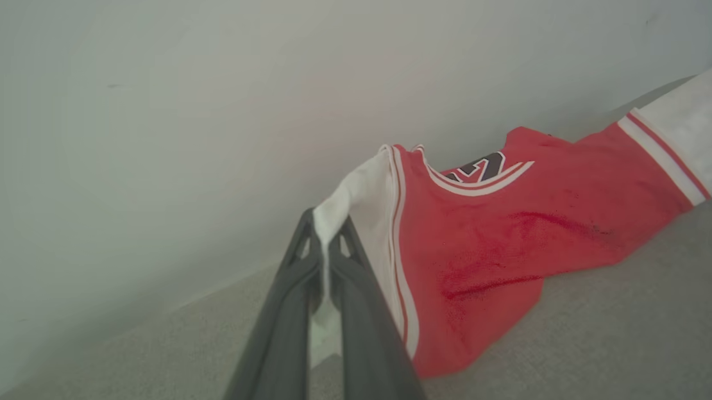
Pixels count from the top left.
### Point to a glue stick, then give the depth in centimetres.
I can't find the glue stick in this picture.

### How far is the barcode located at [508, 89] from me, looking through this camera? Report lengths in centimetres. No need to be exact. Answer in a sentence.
I don't see any barcode in this image.

### Locate the pale wall with one point.
[125, 102]

### Is the spot at [614, 393] or the spot at [163, 249] the nearer one? Tell me briefly.
Closer: the spot at [614, 393]

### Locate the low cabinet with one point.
I'd need a view that shows the low cabinet, and this one doesn't.

